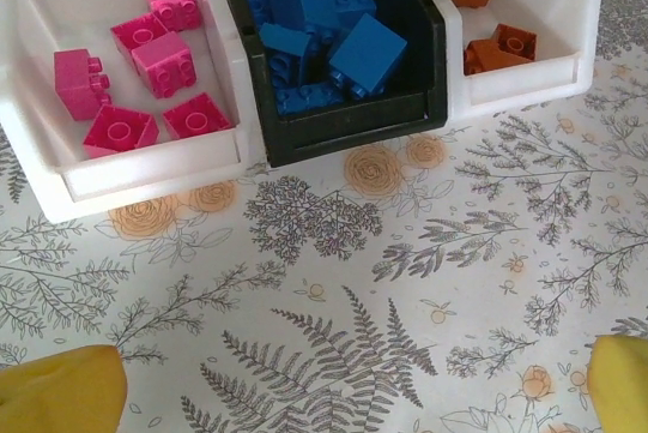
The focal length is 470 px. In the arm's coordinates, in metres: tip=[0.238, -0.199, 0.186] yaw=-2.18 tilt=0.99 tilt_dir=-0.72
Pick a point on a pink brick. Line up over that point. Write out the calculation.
Pink brick: pixel (120, 130)
Going straight down, the gripper lands at: (305, 425)
Error right in the image ≈ -0.118 m
Error up in the image ≈ 0.159 m
Image right, in the arm's axes = (cos(yaw), sin(yaw)) = (cos(-2.18), sin(-2.18)) = (-0.572, -0.820)
Image up, in the arm's axes = (-sin(yaw), cos(yaw)) = (0.820, -0.572)
Move = error right · image right + error up · image up = -0.118 · (-0.572, -0.820) + 0.159 · (0.820, -0.572) = (0.198, 0.006) m
New position = tip + move = (0.238, -0.199) + (0.198, 0.006) = (0.436, -0.193) m
Length of the move = √(0.198² + 0.006²) = 0.198 m
Lined up before moving (within 0.02 m)? 0.198 ≥ 0.02, so no
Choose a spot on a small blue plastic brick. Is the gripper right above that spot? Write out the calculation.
Small blue plastic brick: pixel (364, 60)
Going straight down, the gripper lands at: (305, 425)
Error right in the image ≈ 0.026 m
Error up in the image ≈ 0.196 m
Image right, in the arm's axes = (cos(yaw), sin(yaw)) = (cos(-2.18), sin(-2.18)) = (-0.572, -0.820)
Image up, in the arm's axes = (-sin(yaw), cos(yaw)) = (0.820, -0.572)
Move = error right · image right + error up · image up = 0.026 · (-0.572, -0.820) + 0.196 · (0.820, -0.572) = (0.146, -0.133) m
New position = tip + move = (0.238, -0.199) + (0.146, -0.133) = (0.384, -0.332) m
Length of the move = √(0.146² + (-0.133)²) = 0.197 m
Lined up (within 0.02 m)? 0.197 ≥ 0.02, so no
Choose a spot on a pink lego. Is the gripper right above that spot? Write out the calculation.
Pink lego: pixel (80, 82)
Going straight down, the gripper lands at: (305, 425)
Error right in the image ≈ -0.143 m
Error up in the image ≈ 0.183 m
Image right, in the arm's axes = (cos(yaw), sin(yaw)) = (cos(-2.18), sin(-2.18)) = (-0.572, -0.820)
Image up, in the arm's axes = (-sin(yaw), cos(yaw)) = (0.820, -0.572)
Move = error right · image right + error up · image up = -0.143 · (-0.572, -0.820) + 0.183 · (0.820, -0.572) = (0.232, 0.013) m
New position = tip + move = (0.238, -0.199) + (0.232, 0.013) = (0.470, -0.186) m
Length of the move = √(0.232² + 0.013²) = 0.232 m
Lined up (within 0.02 m)? 0.232 ≥ 0.02, so no
